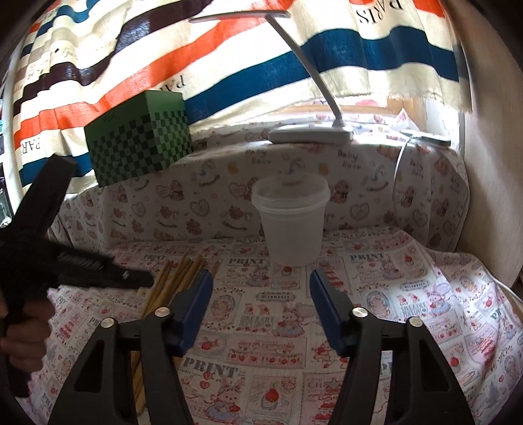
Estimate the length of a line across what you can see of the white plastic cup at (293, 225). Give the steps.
Physical size ~ 13.1 cm
Opposite edges: (288, 174), (298, 266)
Apparent size = sqrt((298 - 288)**2 + (266 - 174)**2) = 93 px
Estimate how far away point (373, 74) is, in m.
0.226
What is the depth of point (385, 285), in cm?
19.9
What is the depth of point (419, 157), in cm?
23.9
